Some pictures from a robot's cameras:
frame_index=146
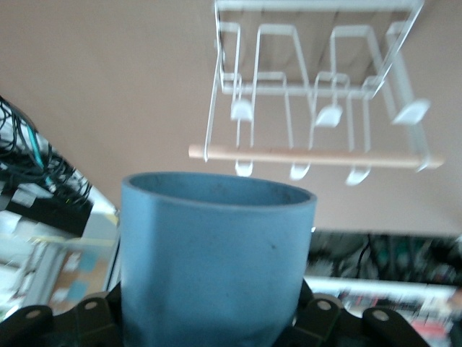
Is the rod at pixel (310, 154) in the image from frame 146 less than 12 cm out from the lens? No.
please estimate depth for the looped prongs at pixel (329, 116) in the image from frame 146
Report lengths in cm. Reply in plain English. 25.1 cm, roughly.
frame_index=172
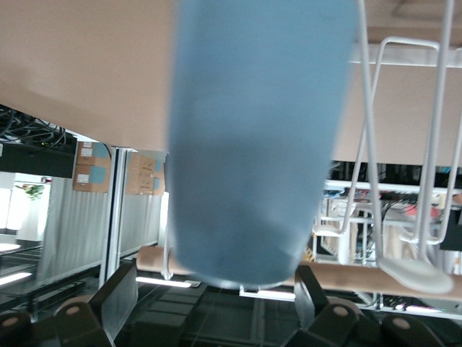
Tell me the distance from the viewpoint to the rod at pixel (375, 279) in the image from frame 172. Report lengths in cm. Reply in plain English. 14.7 cm.
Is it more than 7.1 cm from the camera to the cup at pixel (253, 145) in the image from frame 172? Yes.
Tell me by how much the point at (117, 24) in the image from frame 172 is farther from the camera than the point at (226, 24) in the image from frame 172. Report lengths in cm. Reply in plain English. The point at (117, 24) in the image from frame 172 is farther by 13.4 cm.
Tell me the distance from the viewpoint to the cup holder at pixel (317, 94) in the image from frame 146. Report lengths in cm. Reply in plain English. Roughly 43.3 cm from the viewpoint.
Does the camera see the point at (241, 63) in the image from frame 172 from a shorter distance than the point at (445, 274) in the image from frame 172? Yes.
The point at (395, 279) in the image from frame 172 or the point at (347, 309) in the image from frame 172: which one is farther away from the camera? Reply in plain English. That's the point at (395, 279) in the image from frame 172.
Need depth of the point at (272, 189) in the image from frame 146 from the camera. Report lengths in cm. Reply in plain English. Depth: 15.2 cm.
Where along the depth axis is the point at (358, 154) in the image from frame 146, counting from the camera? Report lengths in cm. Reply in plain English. About 27.6 cm.
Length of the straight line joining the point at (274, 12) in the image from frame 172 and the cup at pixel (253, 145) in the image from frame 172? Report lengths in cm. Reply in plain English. Best guess: 4.4 cm.
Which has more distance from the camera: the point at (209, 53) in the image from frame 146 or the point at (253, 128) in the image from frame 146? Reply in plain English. The point at (253, 128) in the image from frame 146 is further.
